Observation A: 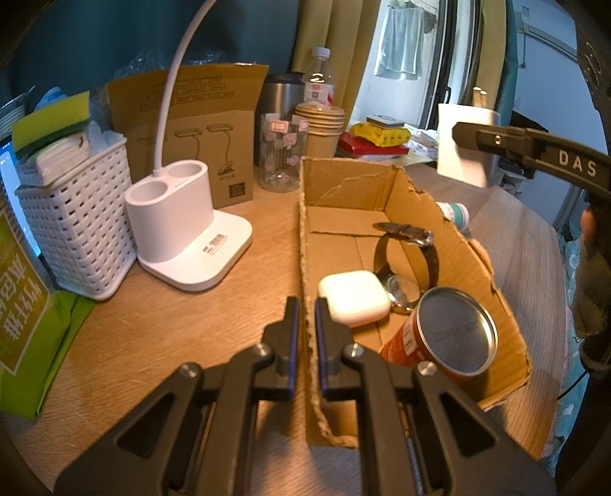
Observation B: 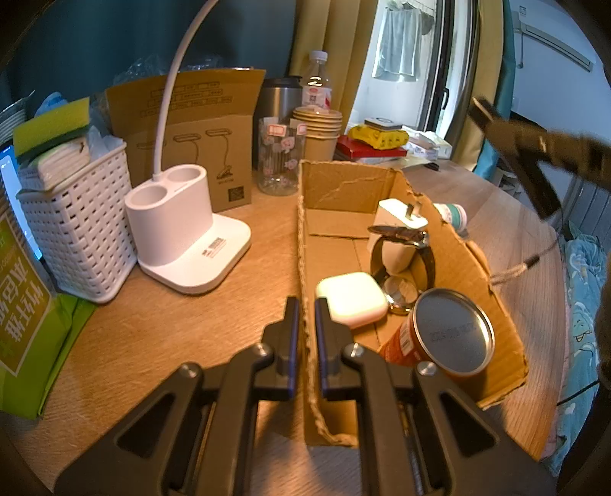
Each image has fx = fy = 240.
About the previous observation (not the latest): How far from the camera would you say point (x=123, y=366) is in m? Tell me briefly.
Maybe 0.113 m.
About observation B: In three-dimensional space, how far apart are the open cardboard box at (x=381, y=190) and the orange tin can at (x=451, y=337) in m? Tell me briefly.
About 0.220 m apart.
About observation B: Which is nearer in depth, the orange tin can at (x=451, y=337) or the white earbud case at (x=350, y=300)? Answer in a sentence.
The orange tin can sits closer.
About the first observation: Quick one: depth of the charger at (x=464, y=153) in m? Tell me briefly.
Somewhere near 0.126 m.
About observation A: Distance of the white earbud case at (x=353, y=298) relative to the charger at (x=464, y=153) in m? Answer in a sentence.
My estimate is 0.132 m.
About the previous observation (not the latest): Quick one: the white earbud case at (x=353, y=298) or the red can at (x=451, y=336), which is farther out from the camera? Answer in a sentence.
That would be the white earbud case.
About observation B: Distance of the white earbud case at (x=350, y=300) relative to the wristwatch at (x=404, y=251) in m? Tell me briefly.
approx 0.079 m
